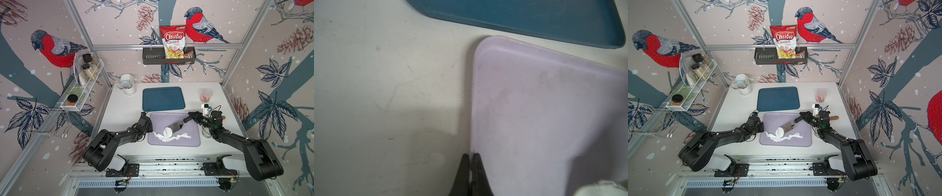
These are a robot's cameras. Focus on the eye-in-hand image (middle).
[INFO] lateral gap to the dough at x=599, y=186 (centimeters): right 14.3
